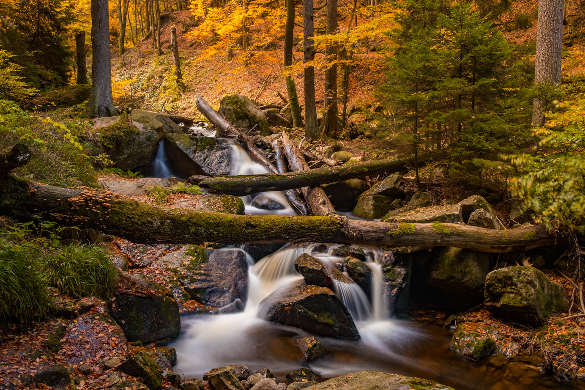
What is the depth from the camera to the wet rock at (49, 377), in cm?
318.1
